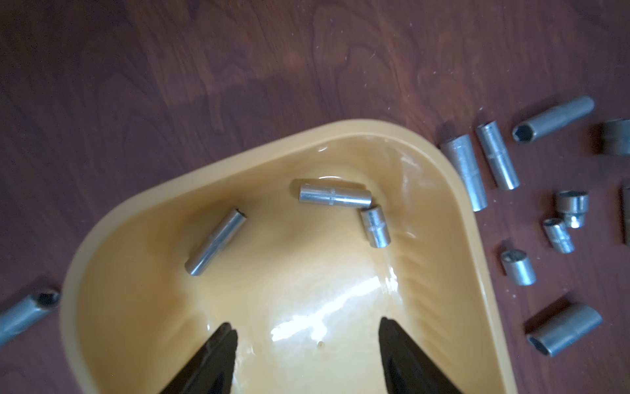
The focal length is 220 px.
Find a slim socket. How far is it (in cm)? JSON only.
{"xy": [348, 197], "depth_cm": 14.4}
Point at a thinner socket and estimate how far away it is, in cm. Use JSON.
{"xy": [230, 223], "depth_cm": 13.6}
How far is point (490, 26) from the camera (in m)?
0.152
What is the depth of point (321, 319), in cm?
15.6
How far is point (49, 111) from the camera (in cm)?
13.2
